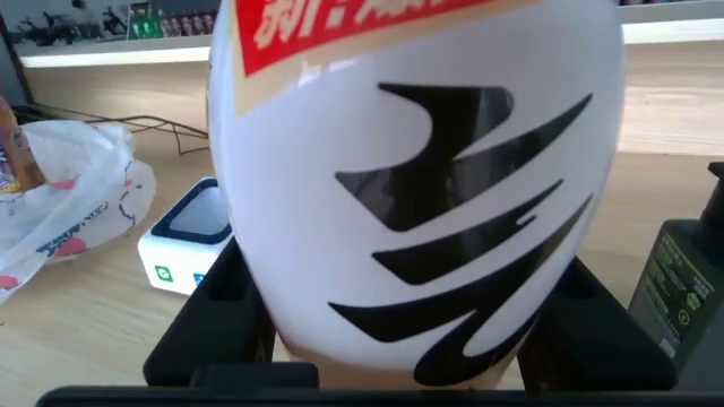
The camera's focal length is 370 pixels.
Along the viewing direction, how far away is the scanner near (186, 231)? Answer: about 13.7 inches
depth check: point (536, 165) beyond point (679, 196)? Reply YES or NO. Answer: NO
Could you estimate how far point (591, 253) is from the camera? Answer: about 13.8 inches
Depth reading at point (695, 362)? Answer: about 8.1 inches
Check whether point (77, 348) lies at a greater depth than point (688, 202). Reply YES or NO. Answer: NO
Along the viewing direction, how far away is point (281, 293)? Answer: about 2.9 inches
